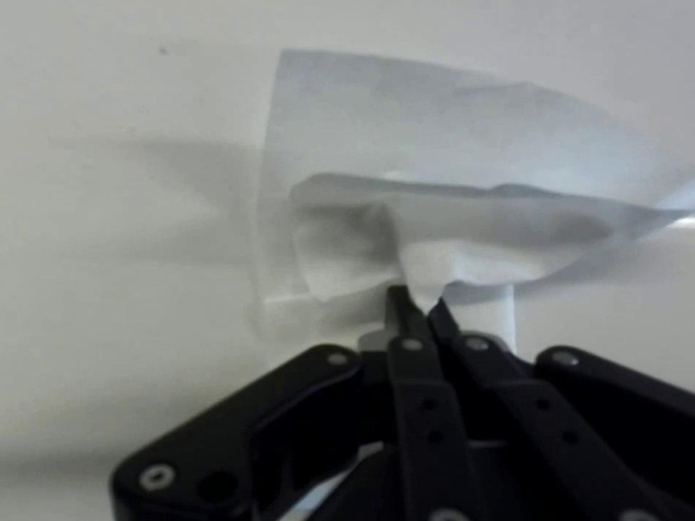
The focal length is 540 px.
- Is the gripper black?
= Yes, it is black.
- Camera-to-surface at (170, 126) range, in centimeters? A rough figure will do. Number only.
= 14
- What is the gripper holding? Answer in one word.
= tissue
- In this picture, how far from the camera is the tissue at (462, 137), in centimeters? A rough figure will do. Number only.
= 16
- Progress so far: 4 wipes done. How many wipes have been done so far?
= 4 wipes
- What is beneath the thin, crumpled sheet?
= a white surface
